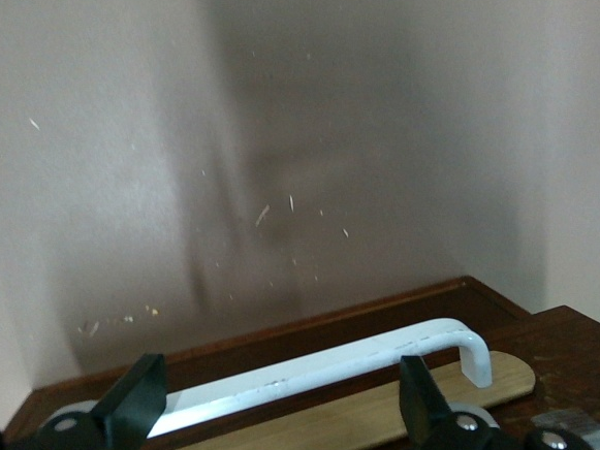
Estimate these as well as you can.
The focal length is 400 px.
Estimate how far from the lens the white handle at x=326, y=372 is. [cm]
around 15.8 cm
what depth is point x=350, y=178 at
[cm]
around 29.3 cm
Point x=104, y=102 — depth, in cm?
around 25.0 cm
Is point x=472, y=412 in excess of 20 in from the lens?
no
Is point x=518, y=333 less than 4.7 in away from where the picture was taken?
no
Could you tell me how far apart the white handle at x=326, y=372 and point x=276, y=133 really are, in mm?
around 170 mm
